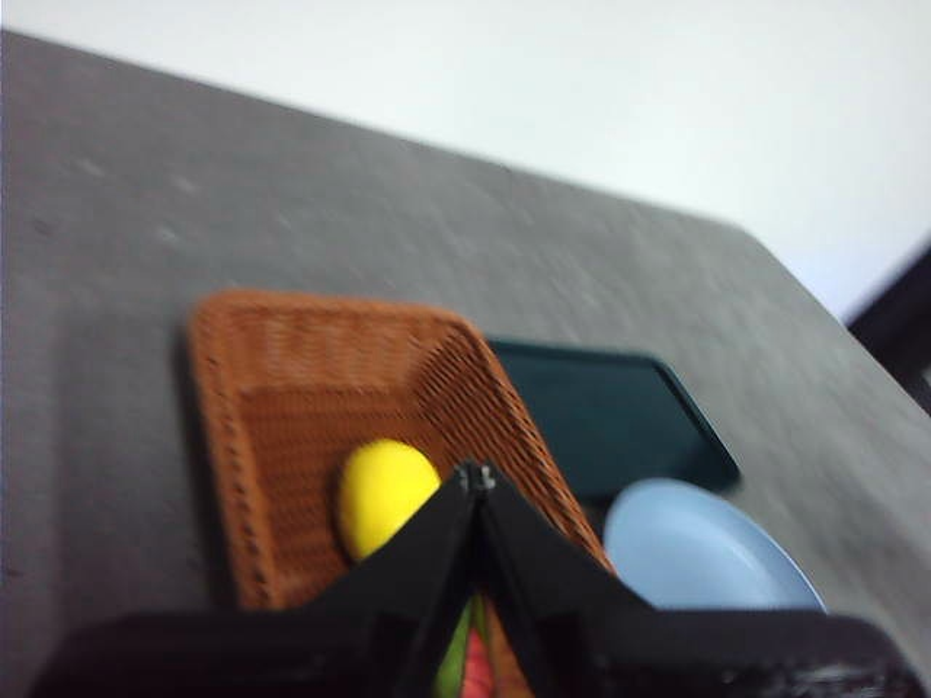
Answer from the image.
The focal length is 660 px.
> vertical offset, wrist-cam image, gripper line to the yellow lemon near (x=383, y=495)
down by 11.3 centimeters
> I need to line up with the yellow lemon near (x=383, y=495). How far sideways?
left by 4.7 centimeters
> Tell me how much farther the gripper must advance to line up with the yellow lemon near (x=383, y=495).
about 17.0 centimeters
